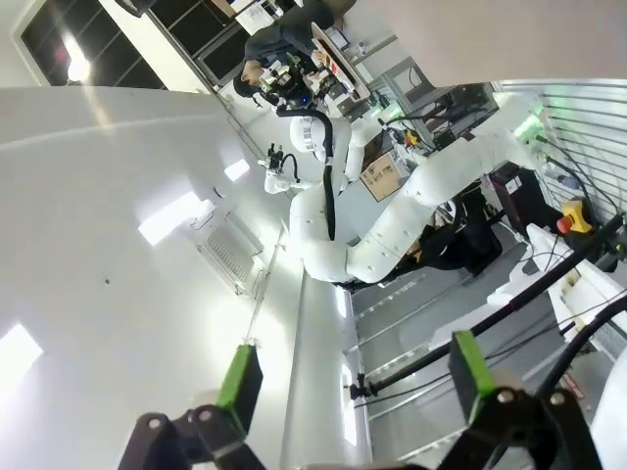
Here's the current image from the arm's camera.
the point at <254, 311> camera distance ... 266.0 centimeters
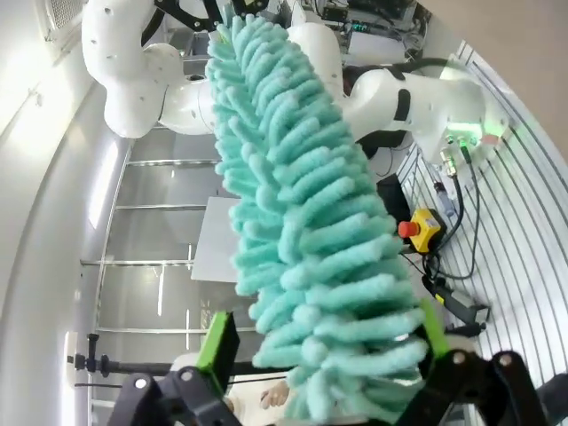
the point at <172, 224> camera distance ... 275.9 centimeters
